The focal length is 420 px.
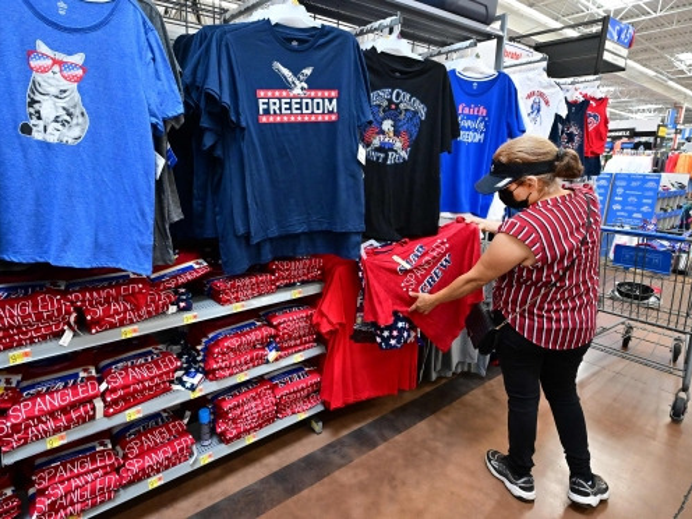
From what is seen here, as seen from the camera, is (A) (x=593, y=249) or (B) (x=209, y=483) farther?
(B) (x=209, y=483)

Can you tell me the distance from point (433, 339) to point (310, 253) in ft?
3.36

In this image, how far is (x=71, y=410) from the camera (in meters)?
1.82

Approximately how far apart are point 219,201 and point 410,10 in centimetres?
160

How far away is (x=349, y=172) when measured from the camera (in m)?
2.17

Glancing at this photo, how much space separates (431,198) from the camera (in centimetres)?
255

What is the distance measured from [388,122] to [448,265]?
956 millimetres

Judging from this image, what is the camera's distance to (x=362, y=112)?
2.15 meters

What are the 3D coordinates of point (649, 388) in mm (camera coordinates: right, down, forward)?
(2552, 1084, 3349)

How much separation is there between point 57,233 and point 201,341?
3.22 ft

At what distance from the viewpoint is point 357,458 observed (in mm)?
2515

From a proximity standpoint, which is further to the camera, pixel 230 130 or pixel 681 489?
pixel 681 489

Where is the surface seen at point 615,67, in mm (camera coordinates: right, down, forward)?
(2729, -1939, 4049)

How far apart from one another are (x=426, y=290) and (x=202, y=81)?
64.5 inches

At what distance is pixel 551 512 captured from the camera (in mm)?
2131

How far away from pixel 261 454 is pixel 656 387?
3.23 m

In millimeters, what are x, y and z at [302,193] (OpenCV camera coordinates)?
(-217, -335, 2138)

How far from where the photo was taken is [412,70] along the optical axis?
235 centimetres

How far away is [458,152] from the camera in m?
2.83

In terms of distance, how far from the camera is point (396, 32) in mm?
2319
